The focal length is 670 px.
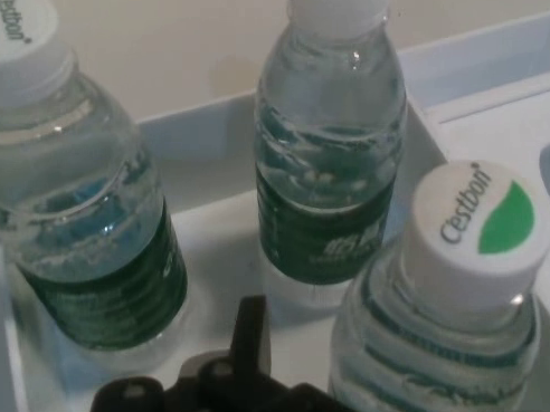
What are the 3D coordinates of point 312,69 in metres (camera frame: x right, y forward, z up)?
(0.012, 0.220, 0.045)

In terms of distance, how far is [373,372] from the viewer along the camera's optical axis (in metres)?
0.188

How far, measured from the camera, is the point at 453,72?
0.359 meters

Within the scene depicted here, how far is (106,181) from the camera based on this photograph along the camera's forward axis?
21.9 centimetres

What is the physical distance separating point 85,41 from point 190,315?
22.2 cm

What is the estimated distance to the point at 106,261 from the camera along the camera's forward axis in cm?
23.8

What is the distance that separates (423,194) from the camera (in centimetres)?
15.0

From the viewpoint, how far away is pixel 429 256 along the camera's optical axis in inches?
5.72

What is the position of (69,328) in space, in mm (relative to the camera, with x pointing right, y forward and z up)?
(-81, 273, -49)

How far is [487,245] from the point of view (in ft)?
0.468

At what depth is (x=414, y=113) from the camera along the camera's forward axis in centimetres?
31.0

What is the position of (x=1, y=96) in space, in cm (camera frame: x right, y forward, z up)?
(-7.3, 18.5, 3.0)

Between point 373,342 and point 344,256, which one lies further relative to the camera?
point 344,256

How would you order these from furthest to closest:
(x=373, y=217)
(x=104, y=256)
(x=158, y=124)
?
(x=158, y=124) > (x=373, y=217) > (x=104, y=256)

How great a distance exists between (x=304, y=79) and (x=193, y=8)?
279 mm

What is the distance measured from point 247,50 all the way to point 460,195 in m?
0.323

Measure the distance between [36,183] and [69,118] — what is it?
2.3 centimetres

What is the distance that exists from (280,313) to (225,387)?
21.2cm

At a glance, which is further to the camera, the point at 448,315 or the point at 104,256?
the point at 104,256

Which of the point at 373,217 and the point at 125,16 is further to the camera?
the point at 125,16

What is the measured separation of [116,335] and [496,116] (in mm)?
195

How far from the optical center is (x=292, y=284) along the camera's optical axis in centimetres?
31.3

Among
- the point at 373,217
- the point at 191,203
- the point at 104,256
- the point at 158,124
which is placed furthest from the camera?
the point at 191,203
